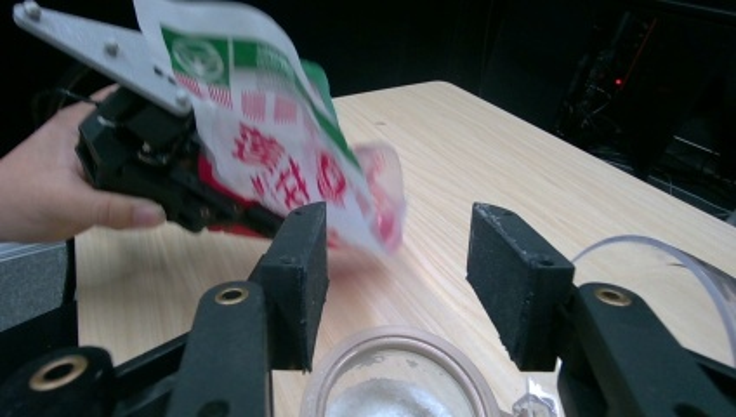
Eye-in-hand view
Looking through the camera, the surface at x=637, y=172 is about 1491 mm away.
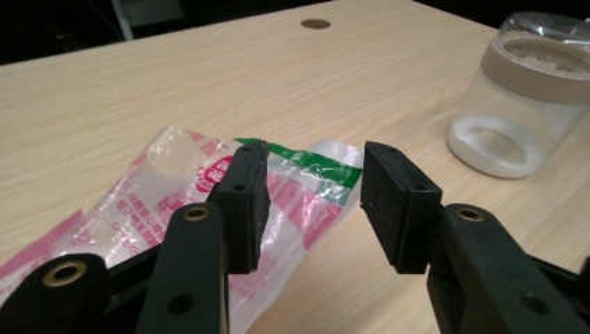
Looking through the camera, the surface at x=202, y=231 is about 66 mm away.
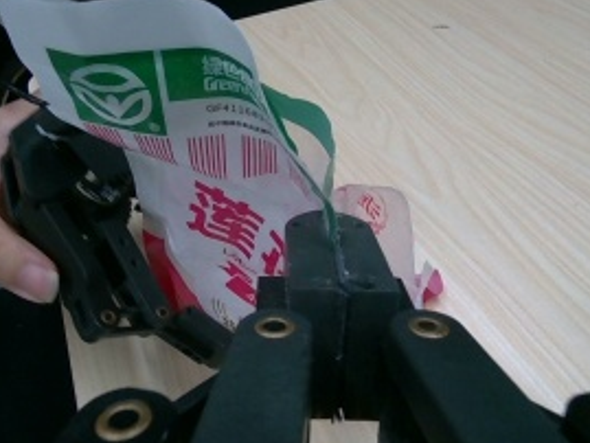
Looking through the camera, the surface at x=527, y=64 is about 413 mm away.
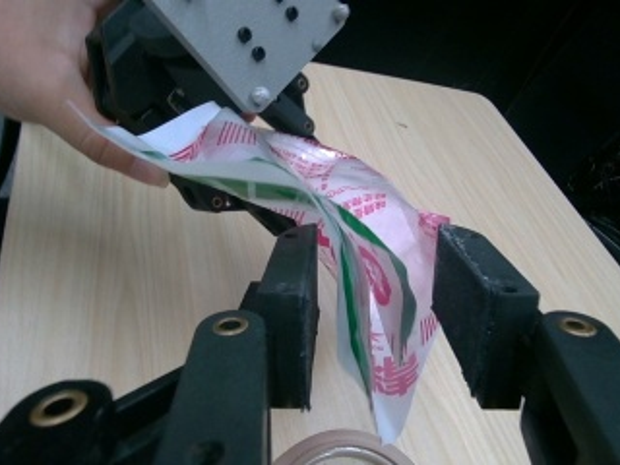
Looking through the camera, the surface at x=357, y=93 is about 521 mm away.
